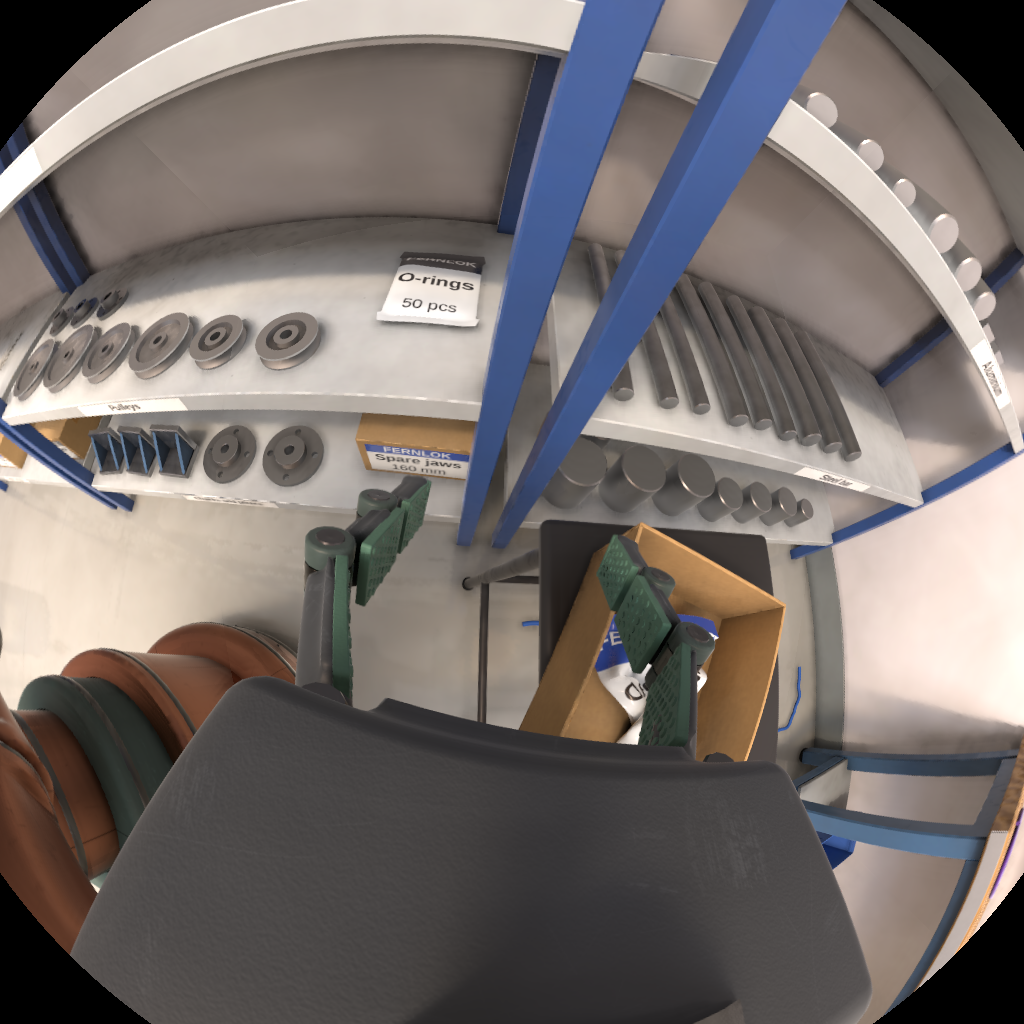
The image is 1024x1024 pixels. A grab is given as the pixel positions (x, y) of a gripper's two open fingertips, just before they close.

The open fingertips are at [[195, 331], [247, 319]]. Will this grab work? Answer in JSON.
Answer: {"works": false, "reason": "slips"}

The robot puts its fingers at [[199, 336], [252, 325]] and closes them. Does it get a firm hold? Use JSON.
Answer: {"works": true}

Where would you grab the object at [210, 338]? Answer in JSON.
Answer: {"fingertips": [[192, 364], [248, 325]]}

